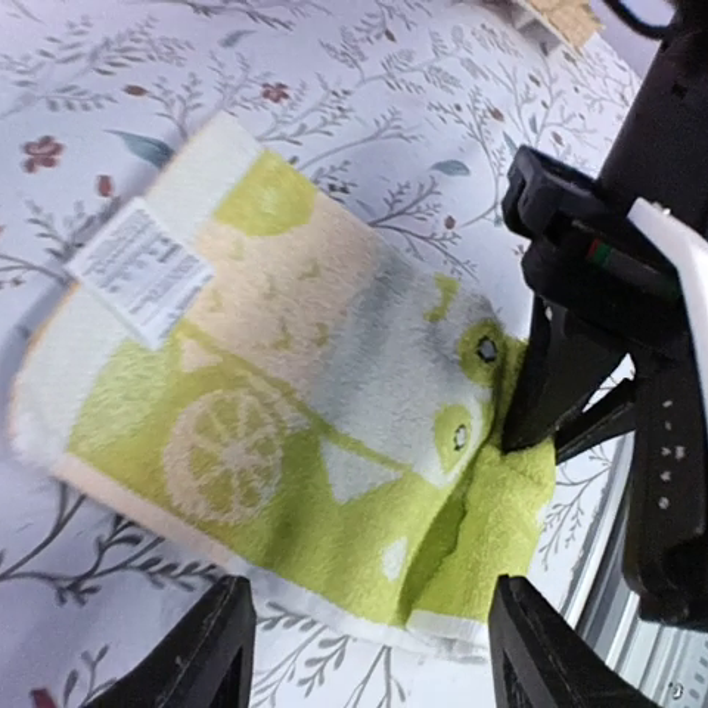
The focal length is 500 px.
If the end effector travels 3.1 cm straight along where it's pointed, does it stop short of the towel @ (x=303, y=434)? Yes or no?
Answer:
Yes
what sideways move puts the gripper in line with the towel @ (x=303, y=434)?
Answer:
21 mm to the left
